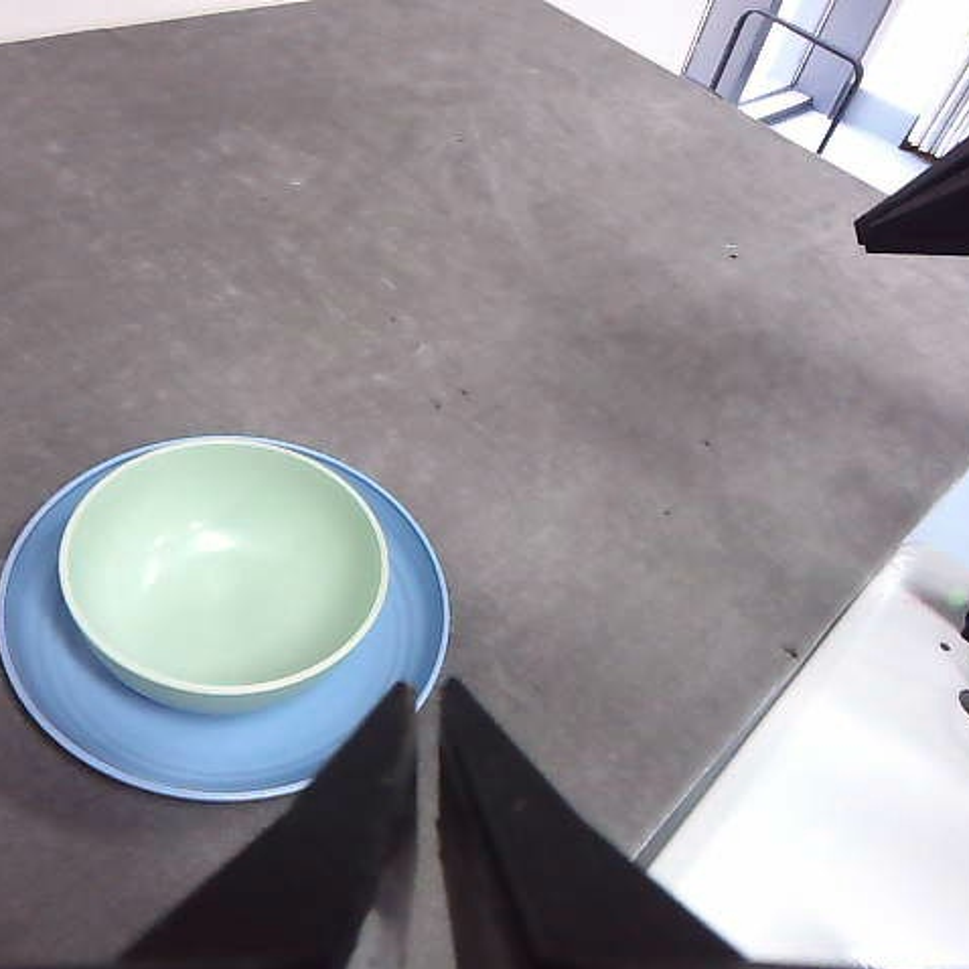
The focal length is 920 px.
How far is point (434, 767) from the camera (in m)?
0.411
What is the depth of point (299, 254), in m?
0.664
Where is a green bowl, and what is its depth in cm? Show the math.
Pixel: (221, 562)
Edges: (98, 651), (348, 485)
Size in the image = sqrt((348 - 98)**2 + (651 - 485)**2) = 300 px
Actual size ~ 14.0 cm
Depth = focal length * actual size / size in the image = 920 * 14.0 / 300 = 42.9 cm
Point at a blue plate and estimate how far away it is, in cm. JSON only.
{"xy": [159, 749], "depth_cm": 38.5}
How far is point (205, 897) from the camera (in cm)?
7.5
